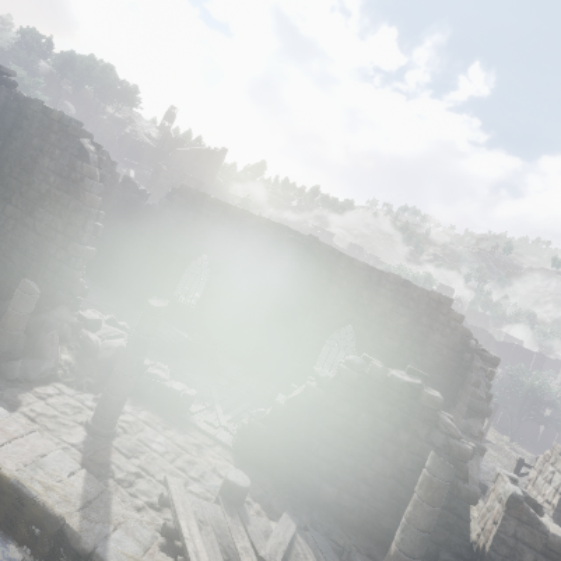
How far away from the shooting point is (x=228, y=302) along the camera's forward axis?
23356 millimetres

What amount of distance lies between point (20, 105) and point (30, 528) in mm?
13775

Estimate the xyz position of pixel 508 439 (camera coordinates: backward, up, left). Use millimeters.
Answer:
(-56918, -17974, -26253)

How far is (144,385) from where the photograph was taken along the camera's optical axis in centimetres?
1372

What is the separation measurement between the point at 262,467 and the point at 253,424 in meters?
1.13

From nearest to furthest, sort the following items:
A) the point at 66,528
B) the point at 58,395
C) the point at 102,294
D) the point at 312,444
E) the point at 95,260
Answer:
the point at 66,528 < the point at 58,395 < the point at 312,444 < the point at 102,294 < the point at 95,260

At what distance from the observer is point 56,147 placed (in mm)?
14671

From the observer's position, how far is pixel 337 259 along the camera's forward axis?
22281mm

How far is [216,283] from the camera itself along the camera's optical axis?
77.1 ft

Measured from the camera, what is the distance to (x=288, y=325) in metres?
22.7

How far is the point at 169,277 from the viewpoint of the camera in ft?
78.7

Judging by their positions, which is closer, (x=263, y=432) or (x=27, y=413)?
(x=27, y=413)

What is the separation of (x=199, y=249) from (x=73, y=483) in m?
16.1

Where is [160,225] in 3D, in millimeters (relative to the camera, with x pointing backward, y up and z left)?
(-24204, 3079, 6684)

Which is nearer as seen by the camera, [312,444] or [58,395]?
[58,395]

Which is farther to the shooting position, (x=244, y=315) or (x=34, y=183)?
(x=244, y=315)

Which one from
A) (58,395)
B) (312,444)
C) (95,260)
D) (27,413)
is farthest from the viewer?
(95,260)

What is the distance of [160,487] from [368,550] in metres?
5.37

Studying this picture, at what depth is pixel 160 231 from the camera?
953 inches

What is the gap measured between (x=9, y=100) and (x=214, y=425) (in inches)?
522

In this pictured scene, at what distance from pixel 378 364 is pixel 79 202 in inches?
418

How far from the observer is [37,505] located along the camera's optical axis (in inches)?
306

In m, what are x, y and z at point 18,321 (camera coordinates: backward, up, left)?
(-11.40, -1.01, 6.76)
